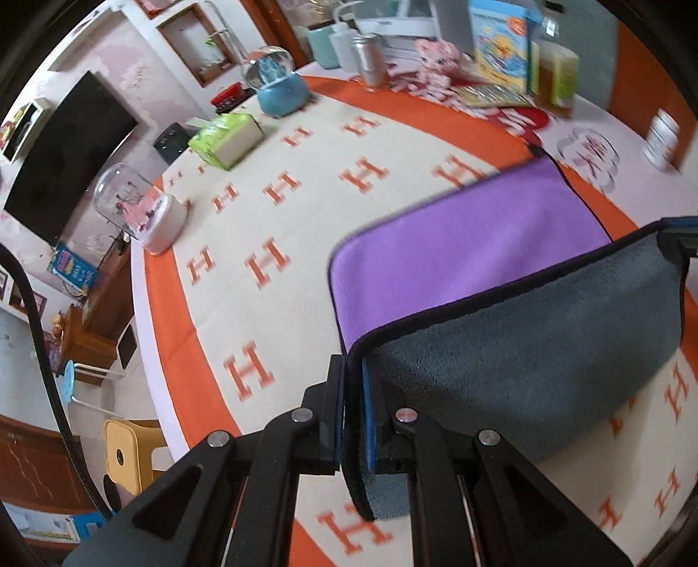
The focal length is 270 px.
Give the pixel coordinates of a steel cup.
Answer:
[371, 57]

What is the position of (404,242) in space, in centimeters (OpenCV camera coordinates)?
(5.1, -4.7, 23.2)

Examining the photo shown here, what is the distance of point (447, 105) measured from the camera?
307 mm

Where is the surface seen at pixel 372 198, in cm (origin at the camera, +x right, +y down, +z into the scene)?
(2.6, -10.2, 27.1)

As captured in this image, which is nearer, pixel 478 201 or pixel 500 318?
pixel 500 318

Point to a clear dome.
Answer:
[139,209]

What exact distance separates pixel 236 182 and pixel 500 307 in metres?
0.403

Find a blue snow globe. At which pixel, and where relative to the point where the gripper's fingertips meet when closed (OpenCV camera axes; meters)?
(279,83), offset (-0.124, -0.422, 0.233)

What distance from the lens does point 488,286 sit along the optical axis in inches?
7.50

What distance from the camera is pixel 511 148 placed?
244 millimetres

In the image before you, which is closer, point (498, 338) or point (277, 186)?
point (498, 338)

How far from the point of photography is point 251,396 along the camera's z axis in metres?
0.226

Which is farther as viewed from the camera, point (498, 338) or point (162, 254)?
point (162, 254)

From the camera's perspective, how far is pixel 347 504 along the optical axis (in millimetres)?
165

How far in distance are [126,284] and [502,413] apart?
2.046 metres

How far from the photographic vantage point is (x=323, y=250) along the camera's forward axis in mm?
263

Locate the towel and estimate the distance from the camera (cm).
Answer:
(471, 248), 20.9 cm

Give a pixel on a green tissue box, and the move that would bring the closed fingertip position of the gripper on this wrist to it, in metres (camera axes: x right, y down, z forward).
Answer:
(227,139), offset (-0.198, -0.292, 0.226)

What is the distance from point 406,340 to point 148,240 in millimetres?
430

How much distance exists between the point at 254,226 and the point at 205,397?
0.685 ft

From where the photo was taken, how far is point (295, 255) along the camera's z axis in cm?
27.2

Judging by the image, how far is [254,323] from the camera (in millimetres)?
255
